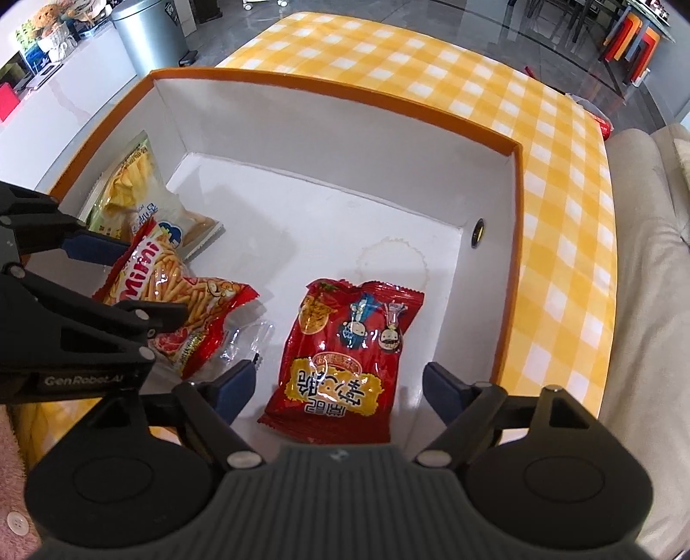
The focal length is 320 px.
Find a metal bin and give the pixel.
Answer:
(146, 34)

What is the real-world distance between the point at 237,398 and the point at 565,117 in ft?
1.73

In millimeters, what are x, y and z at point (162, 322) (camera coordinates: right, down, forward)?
(-89, 16, 145)

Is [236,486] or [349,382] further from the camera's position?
[349,382]

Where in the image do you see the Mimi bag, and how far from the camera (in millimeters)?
(181,284), 182 millimeters

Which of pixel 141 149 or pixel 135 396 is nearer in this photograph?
pixel 135 396

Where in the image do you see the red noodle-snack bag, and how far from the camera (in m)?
(345,357), 0.203 m

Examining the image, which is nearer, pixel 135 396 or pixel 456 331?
pixel 135 396

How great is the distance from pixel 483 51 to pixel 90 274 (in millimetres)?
1647

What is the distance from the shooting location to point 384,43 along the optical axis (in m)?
0.37

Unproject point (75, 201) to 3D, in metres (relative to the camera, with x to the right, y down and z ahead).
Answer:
(-0.195, -0.066, 0.171)

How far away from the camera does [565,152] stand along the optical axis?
0.31 metres

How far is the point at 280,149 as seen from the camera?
248 millimetres

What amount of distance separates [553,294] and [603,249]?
0.363 feet

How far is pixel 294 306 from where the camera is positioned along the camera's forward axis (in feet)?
0.79

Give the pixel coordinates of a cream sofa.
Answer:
(647, 301)

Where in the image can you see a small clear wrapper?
(242,340)

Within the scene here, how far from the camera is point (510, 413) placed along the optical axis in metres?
0.08

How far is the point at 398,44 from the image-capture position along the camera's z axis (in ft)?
1.22

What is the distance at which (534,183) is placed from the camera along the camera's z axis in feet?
0.95

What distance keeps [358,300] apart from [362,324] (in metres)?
0.02

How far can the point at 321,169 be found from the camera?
25.8 cm
